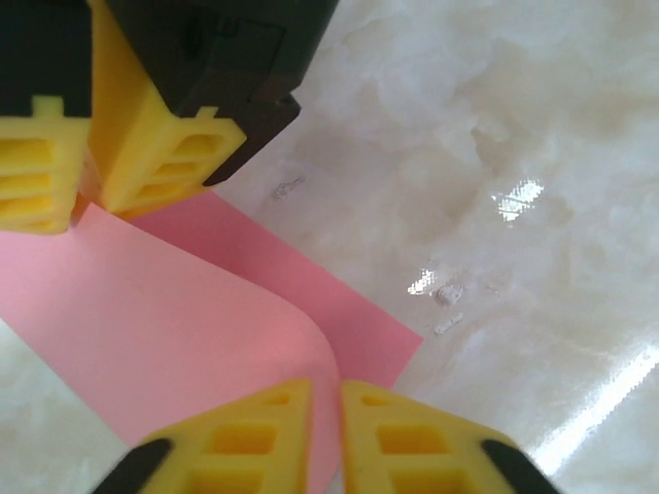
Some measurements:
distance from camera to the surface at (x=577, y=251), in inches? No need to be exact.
About 5 inches
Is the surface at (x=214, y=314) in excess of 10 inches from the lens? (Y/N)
N
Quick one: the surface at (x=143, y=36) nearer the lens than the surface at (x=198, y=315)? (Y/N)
Y
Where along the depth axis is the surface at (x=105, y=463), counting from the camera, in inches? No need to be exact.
About 6 inches
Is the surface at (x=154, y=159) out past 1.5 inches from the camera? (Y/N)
Y
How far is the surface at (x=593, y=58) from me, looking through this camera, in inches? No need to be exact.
About 6 inches
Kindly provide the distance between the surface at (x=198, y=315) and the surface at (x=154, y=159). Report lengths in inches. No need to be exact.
About 3 inches
